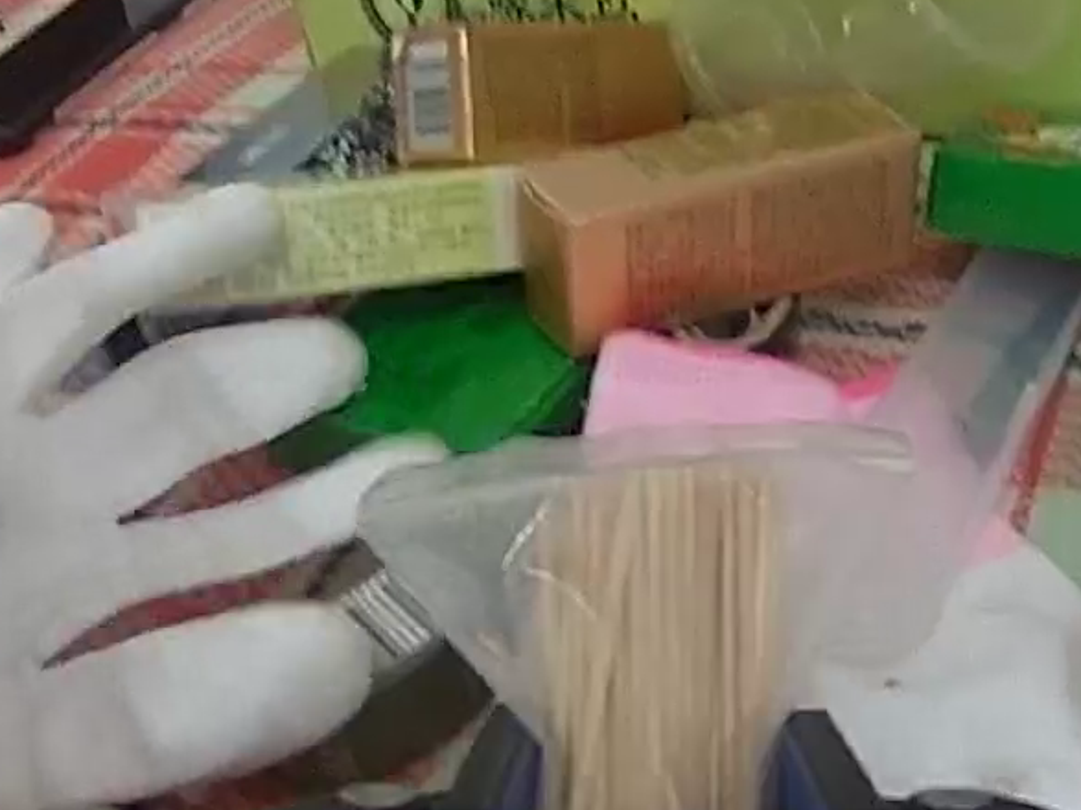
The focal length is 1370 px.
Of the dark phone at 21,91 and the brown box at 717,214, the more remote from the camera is the dark phone.
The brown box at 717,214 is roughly 3.7 centimeters across.
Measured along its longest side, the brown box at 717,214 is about 8.3 centimeters.
